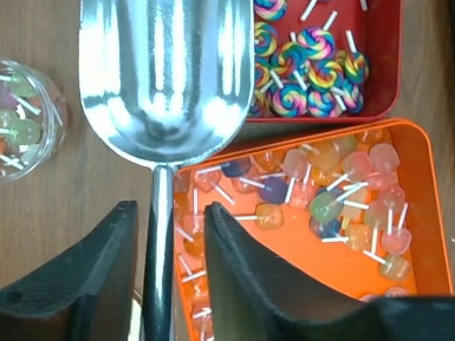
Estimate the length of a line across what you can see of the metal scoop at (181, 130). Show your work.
Real span ≈ 4.6 cm
Edges: (96, 130), (236, 130)
Span in the image = 236 - 96 = 140 px
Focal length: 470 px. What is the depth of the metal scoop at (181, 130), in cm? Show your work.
Depth = focal length × real span / span in the image = 470 × 4.6 / 140 = 15.4 cm
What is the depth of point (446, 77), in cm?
35.7
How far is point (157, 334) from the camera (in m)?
0.124
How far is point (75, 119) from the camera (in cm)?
35.9
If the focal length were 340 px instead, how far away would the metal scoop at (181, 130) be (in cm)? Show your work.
Depth = focal length × real span / span in the image = 340 × 4.6 / 140 = 11.2 cm
